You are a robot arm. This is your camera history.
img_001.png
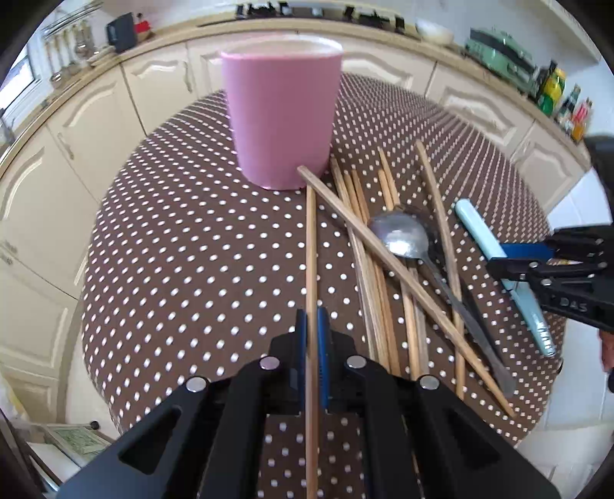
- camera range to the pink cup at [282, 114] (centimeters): 12.2
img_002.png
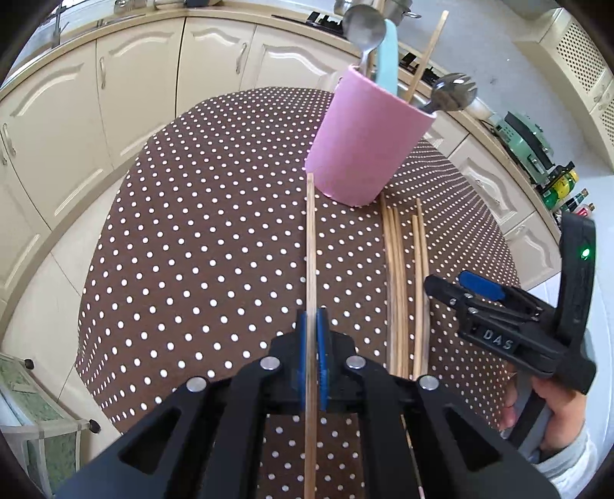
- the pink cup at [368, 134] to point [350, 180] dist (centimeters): 4.8
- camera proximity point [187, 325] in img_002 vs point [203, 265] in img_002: point [187, 325] in img_002
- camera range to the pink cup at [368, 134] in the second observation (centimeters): 15.9
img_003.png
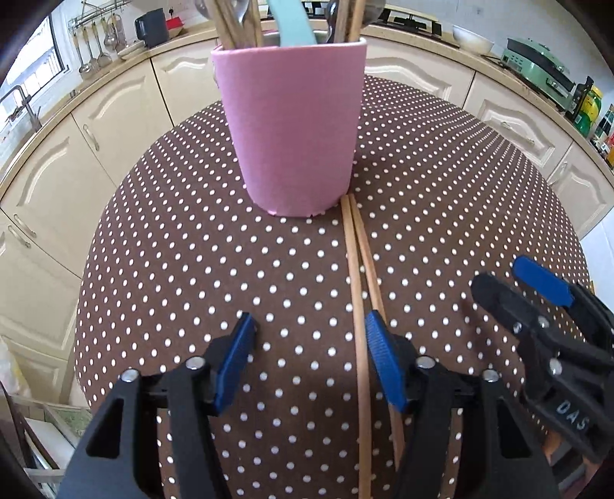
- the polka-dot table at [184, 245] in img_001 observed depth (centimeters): 16.0
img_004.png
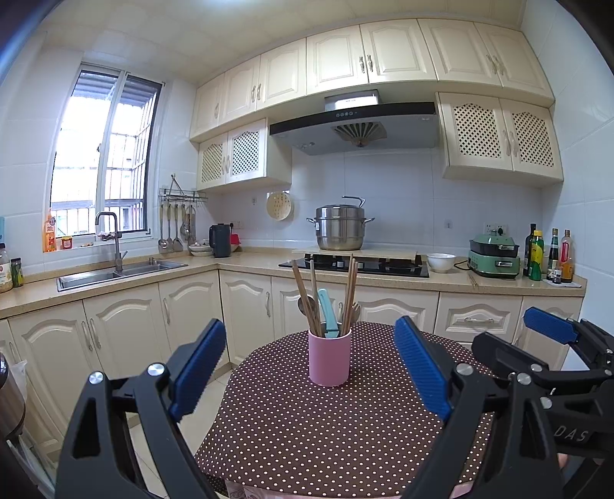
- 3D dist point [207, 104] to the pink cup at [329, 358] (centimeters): 202.3
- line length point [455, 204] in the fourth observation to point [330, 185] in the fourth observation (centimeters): 86.7
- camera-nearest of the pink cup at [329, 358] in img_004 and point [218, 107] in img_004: pink cup at [329, 358] in img_004
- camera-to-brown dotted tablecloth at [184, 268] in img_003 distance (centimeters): 13.9
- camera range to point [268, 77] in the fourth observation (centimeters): 123.3
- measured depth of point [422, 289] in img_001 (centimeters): 13.5
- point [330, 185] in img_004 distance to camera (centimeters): 161.3
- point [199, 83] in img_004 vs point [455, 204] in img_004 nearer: point [455, 204] in img_004
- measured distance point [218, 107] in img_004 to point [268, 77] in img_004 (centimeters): 48.9
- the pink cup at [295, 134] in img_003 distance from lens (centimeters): 9.8
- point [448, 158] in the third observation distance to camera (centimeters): 19.3
